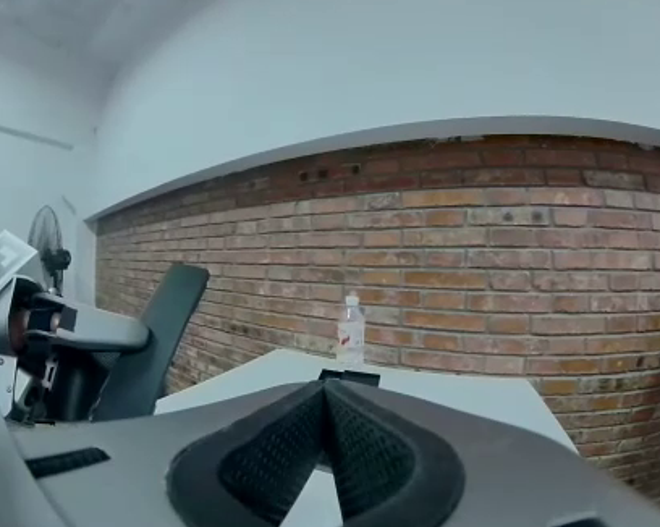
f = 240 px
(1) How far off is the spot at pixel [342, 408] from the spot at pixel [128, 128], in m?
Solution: around 2.160 metres
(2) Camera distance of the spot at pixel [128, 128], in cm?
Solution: around 131.6 centimetres
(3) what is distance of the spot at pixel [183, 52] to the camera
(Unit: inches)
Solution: around 42.7 inches
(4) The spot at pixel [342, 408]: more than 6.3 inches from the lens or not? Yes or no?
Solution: no
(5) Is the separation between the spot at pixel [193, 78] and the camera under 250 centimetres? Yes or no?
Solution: yes
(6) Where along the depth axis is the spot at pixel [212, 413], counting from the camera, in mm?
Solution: around 74 millimetres
